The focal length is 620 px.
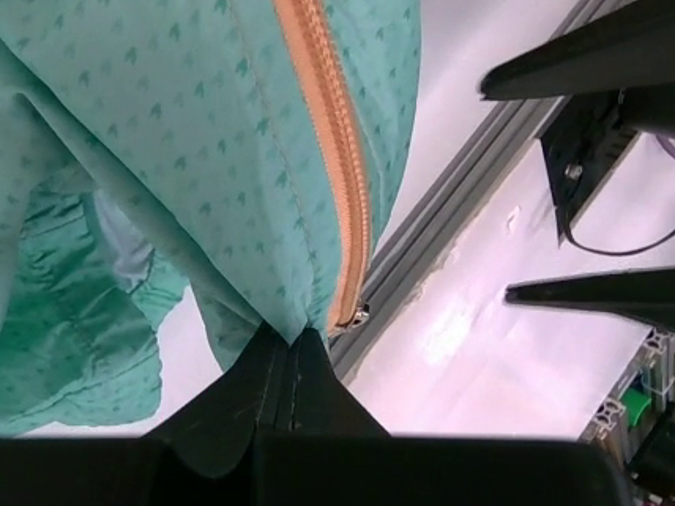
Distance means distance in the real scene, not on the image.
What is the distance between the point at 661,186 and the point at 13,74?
0.617m

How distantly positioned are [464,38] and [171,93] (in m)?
0.242

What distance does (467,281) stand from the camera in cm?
40.6

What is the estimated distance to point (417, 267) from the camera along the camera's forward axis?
0.368 metres

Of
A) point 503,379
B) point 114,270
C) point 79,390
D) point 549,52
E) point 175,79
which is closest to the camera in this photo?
point 175,79

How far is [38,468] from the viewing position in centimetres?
3.2

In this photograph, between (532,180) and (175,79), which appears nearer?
(175,79)

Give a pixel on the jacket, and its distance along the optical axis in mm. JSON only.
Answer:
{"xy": [49, 89], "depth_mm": 118}

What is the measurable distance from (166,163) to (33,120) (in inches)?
1.31

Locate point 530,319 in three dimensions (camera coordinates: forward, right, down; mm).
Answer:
(509, 157, 54)

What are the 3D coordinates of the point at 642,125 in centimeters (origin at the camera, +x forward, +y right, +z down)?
(43.4, 21.0, -8.8)

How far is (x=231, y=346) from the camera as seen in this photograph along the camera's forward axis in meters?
0.133

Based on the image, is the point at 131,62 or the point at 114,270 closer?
the point at 131,62

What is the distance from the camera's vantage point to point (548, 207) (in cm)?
44.5

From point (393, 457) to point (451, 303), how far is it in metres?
0.376

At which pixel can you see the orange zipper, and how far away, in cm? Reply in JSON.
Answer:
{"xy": [320, 120], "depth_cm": 11.4}

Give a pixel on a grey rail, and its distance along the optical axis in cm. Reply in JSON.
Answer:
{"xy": [467, 205], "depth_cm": 37.9}

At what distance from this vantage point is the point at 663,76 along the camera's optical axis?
17.3cm

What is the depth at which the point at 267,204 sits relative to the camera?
11.4cm

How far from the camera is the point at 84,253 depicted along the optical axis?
0.207 m
